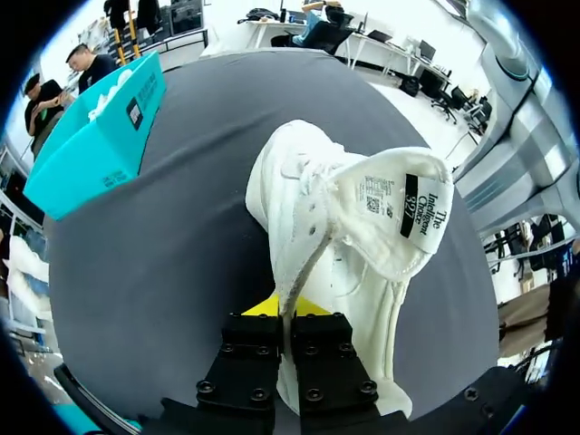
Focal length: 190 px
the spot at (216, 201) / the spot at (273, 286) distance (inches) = 5.3
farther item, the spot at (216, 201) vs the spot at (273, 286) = spot at (216, 201)
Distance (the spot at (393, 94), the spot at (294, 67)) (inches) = 109.0
